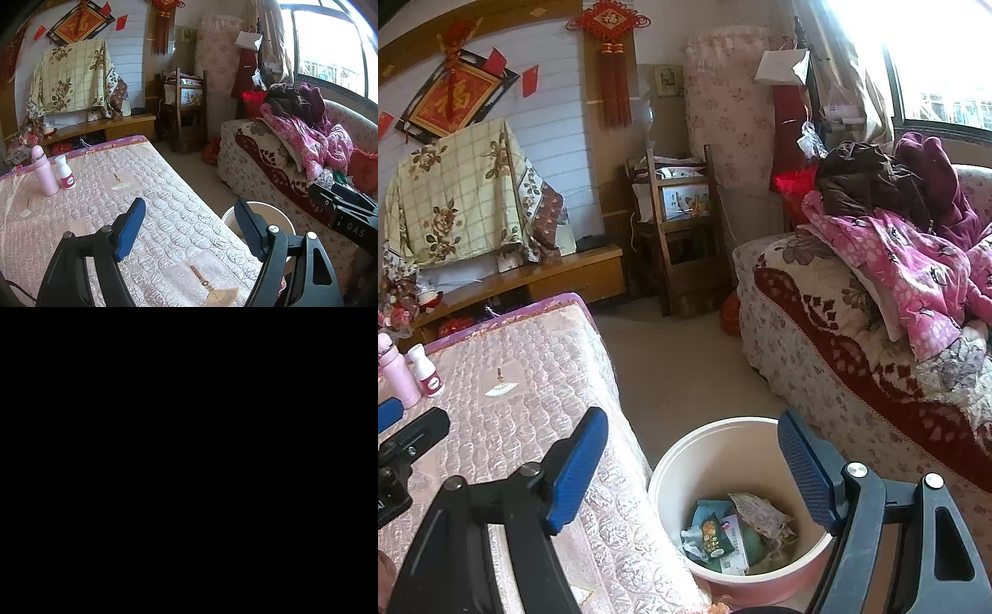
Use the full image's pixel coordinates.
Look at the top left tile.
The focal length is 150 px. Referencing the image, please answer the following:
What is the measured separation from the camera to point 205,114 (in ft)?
5.147

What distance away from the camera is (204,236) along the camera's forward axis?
27.4 cm

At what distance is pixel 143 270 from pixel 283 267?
244mm

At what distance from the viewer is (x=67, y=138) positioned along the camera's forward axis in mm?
1040

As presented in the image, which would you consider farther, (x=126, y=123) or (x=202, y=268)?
(x=126, y=123)

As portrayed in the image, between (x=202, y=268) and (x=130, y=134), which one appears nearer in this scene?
(x=202, y=268)

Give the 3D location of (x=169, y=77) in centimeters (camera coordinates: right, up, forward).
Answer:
(-20.1, 88.9, 132.5)

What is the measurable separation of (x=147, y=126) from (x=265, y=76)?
1.381 metres

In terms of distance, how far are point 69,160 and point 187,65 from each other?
1842 millimetres

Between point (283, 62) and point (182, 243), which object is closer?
point (182, 243)

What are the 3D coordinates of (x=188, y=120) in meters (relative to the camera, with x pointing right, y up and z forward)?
(-0.006, 0.457, 1.568)

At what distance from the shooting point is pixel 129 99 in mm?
1504

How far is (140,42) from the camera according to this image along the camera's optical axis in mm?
1213

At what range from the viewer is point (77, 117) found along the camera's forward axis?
1240 mm

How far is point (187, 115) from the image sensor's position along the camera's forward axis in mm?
1528

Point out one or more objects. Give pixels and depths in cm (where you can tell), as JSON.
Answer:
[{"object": "white bottle", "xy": [66, 172], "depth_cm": 33.4}, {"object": "table", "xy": [165, 189], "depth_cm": 40.3}, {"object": "pink bottle", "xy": [44, 172]}]

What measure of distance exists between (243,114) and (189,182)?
1012 mm

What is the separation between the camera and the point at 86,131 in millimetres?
1127
